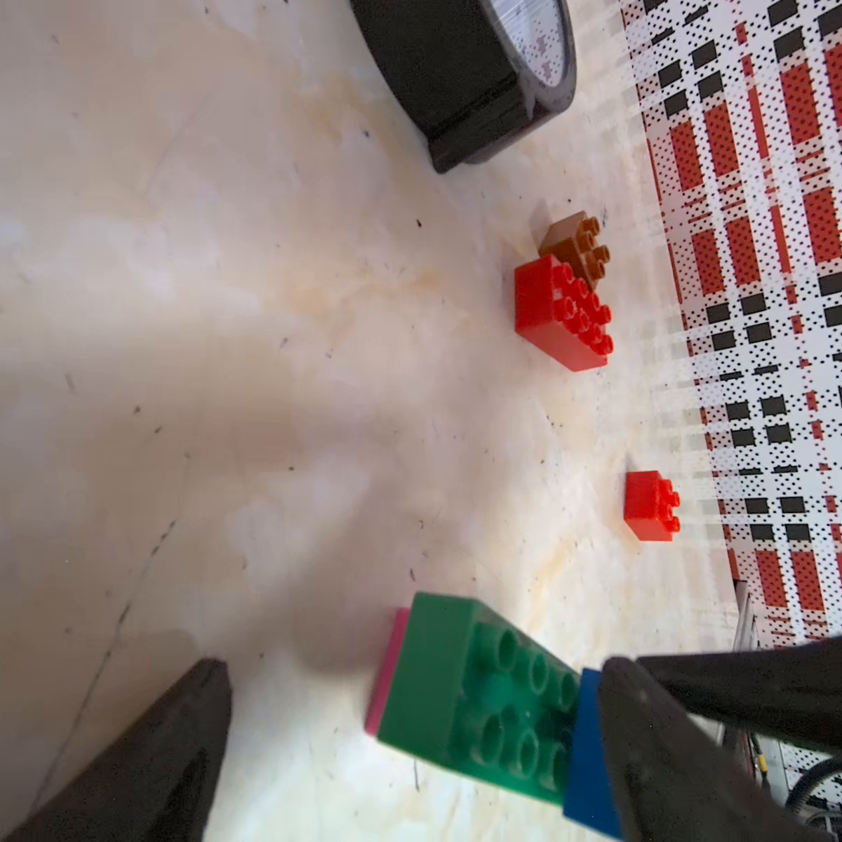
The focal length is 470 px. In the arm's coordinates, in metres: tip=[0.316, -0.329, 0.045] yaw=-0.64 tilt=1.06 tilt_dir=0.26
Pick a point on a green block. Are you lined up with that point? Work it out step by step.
Green block: at (466, 693)
Going straight down, the gripper lands at: (309, 662)
Offset right in the picture ≈ 0.012 m
Offset up in the picture ≈ -0.003 m
Picture right, in the arm's axes = (cos(yaw), sin(yaw)) = (cos(-0.64), sin(-0.64)) = (0.802, -0.597)
Picture up, in the arm's axes = (-sin(yaw), cos(yaw)) = (0.597, 0.802)
Move = offset right * picture right + offset up * picture up = 0.012 * (0.802, -0.597) + (-0.003) * (0.597, 0.802) = (0.008, -0.010) m
Goal = tip + move = (0.316, -0.329) + (0.008, -0.010) = (0.324, -0.339) m
Length of the move = sqrt(0.008^2 + (-0.010)^2) = 0.013 m
Lined up (within 0.02 m)? 0.013 < 0.02, so yes
